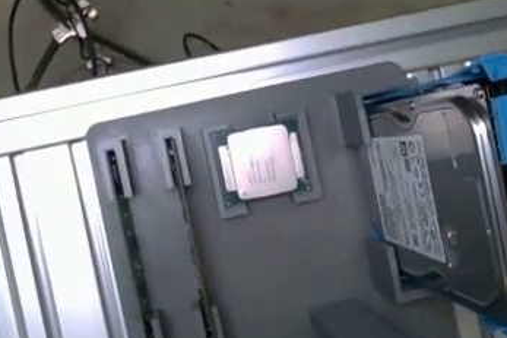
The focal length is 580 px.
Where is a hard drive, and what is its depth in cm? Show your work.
Position in the image: (468, 221)
Endpoints: (441, 90), (489, 319)
Size in the image = √((489 - 441)² + (319 - 90)²) = 234 px
Actual size ≈ 10.0 cm
Distance from the camera = focal length · actual size / size in the image = 580 · 10.0 / 234 = 24.8 cm
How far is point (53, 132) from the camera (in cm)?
37.5
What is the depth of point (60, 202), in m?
0.375
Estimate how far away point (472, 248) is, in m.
0.242
